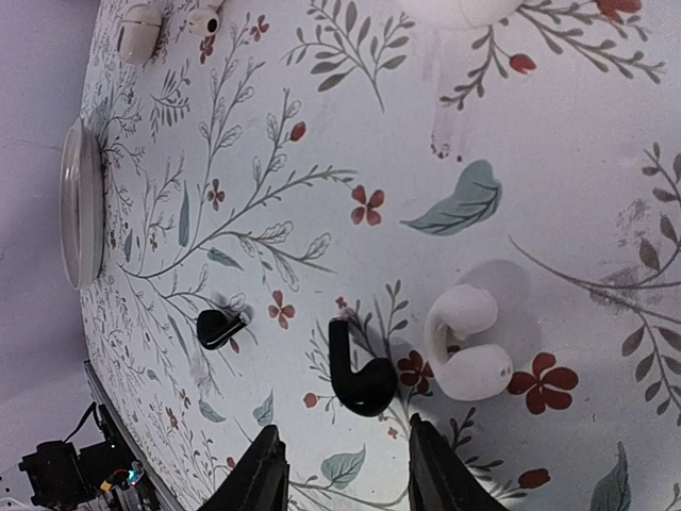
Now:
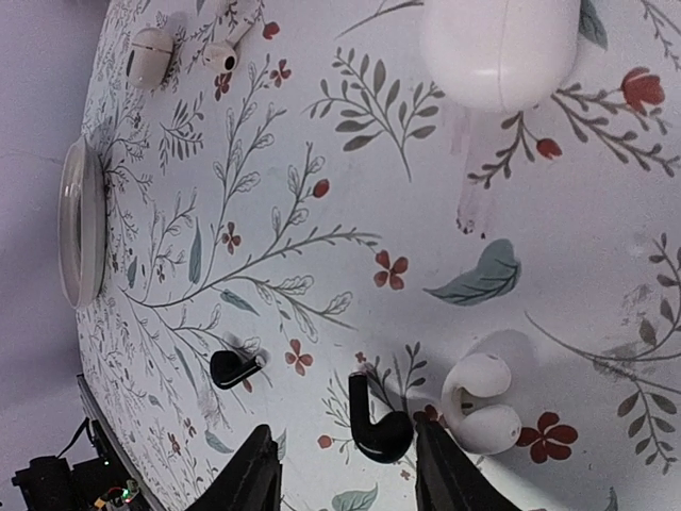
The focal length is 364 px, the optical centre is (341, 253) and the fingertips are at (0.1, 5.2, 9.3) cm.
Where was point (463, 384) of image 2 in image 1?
[446, 321]
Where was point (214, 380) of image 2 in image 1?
[201, 341]
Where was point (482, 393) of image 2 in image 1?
[467, 329]
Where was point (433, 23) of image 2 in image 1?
out of view
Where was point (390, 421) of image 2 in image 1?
[372, 368]
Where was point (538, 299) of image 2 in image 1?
[523, 222]
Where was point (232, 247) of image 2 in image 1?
[217, 204]
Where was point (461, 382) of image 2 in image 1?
[444, 319]
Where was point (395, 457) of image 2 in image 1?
[379, 408]
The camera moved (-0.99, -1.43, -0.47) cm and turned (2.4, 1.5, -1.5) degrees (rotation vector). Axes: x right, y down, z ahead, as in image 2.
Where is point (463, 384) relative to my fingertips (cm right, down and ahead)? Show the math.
In image 1: (446, 321)
Lens distortion: too large to triangulate
Depth ≈ 8.8 cm
Right of the camera ≈ 3.2 cm
Down from the camera ≈ 3.5 cm
Offset = (right, down, depth) − fingertips = (3.2, 3.5, 8.8) − (0.1, 5.2, 9.3) = (3.1, -1.7, -0.5) cm
Is that point where the fingertips would close? maybe
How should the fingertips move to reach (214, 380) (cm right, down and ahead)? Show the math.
In image 1: (201, 341)
Lens distortion: noticeable, but triangulation still works here
Corrected for the turn = (201, 341) rotated by (-2.4, -1.5, 1.5) degrees = (186, 354)
Shift in x = 186 − 214 = -28 px
Pixels from centre = 186 − 341 = -155 px
Depth = (focal length × move right − pixels from centre × move ahead) / shift = (364 × (-0.99) − (-155) × (-0.47)) / (-28) = (-360.36 − 72.85) / (-28) = -433.21 / (-28) = 15.5 cm
Right of the camera ≈ -5.9 cm
Down from the camera ≈ 5.9 cm
Offset = (right, down, depth) − fingertips = (-5.9, 5.9, 15.5) − (0.1, 5.2, 9.3) = (-6.0, 0.7, 6.2) cm
Is that point where the fingertips would close? no
